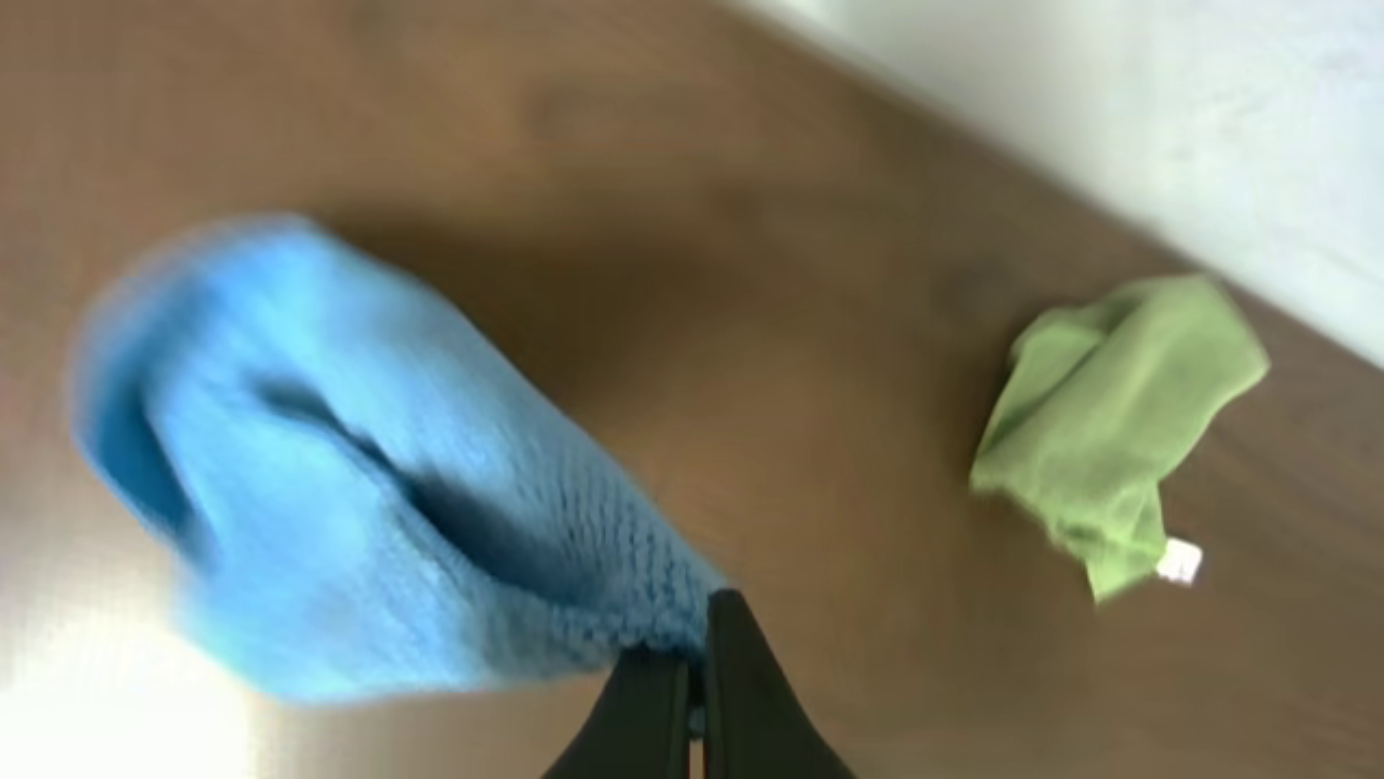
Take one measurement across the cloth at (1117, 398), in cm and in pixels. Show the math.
Actual size ≈ 15.7 cm
Endpoints: (1045, 526), (1186, 277)
Size in the image = √((1186 - 1045)² + (526 - 277)²) = 286 px
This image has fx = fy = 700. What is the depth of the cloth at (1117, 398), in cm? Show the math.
Depth = focal length × actual size / size in the image = 700 × 15.7 / 286 = 38.4 cm
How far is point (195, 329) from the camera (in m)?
0.224
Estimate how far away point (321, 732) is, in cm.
30.0
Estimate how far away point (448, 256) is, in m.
0.325
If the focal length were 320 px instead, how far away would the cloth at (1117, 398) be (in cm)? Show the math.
Depth = focal length × actual size / size in the image = 320 × 15.7 / 286 = 17.6 cm
